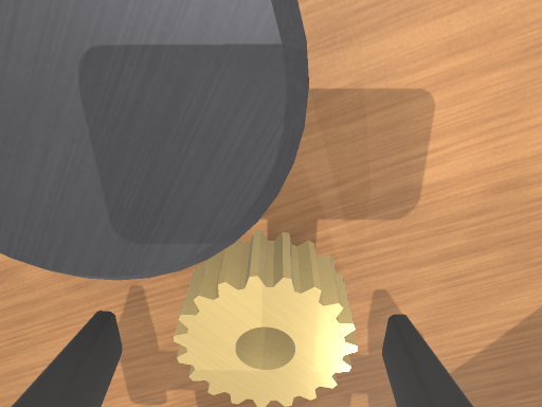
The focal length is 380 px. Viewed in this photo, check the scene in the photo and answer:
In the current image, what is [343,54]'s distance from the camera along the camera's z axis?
9.3 cm

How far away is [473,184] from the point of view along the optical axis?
0.355 ft

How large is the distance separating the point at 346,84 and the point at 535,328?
110 mm

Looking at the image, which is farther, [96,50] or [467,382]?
[467,382]

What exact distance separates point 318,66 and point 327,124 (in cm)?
1.5

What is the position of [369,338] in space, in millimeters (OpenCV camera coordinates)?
(36, 49, 137)

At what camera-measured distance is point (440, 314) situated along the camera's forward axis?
13.1 cm

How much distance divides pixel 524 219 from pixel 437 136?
0.040m

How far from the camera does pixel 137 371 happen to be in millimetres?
147

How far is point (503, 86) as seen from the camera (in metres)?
0.096

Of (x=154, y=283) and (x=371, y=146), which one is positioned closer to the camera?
(x=371, y=146)

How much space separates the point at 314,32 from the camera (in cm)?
9.1

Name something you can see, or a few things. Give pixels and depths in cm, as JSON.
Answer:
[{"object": "can", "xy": [144, 128], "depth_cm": 6.6}, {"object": "gear", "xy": [266, 304], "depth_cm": 10.1}]

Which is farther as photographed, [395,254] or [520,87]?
[395,254]

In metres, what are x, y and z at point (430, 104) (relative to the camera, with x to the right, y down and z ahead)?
(0.041, -0.026, 0.098)

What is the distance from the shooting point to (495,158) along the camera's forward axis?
0.343 ft

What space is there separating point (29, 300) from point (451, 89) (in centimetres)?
14.8

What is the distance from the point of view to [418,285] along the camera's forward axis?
125 mm
